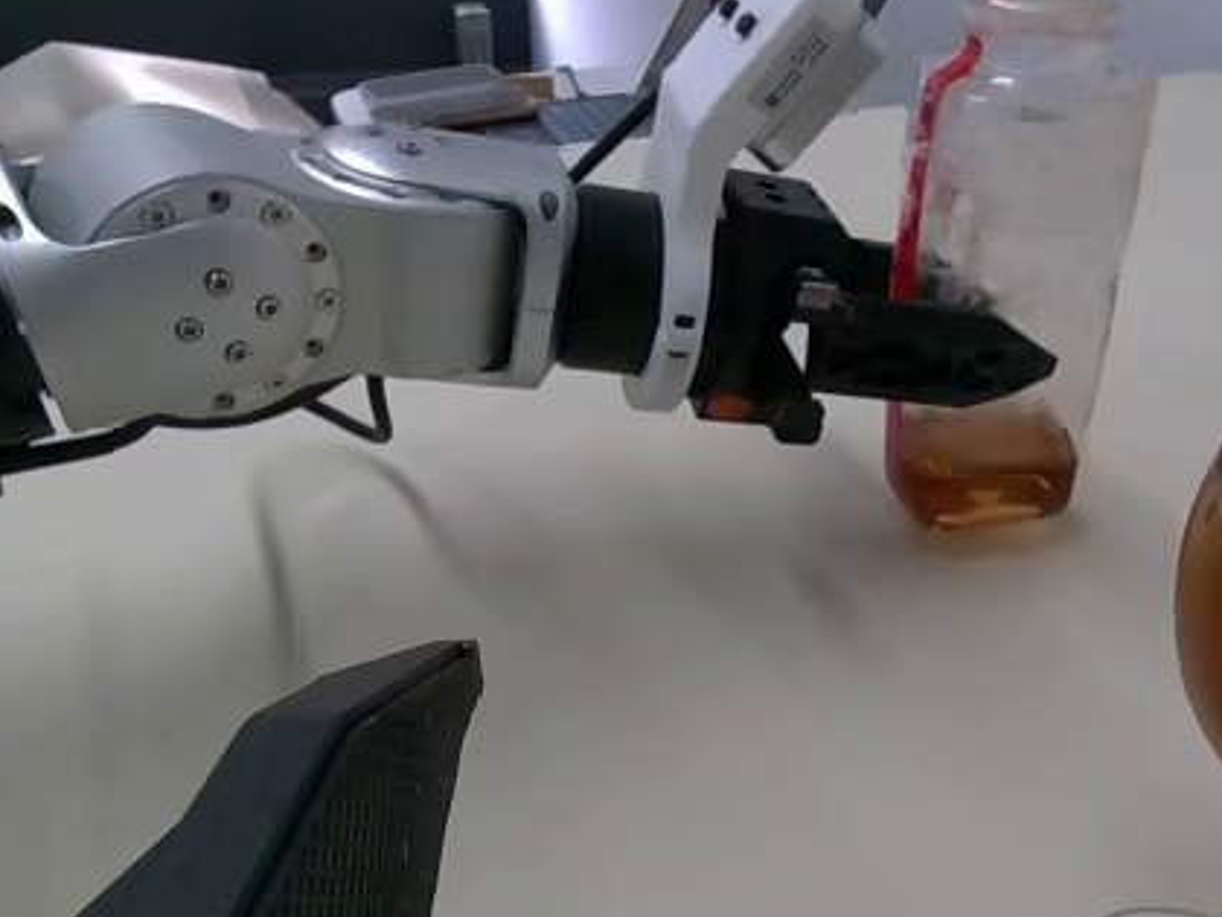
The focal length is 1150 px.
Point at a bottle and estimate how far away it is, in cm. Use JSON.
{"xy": [1028, 147], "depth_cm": 30.0}
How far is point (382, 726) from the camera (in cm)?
8.0
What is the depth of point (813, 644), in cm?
31.1
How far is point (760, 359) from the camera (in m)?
0.316
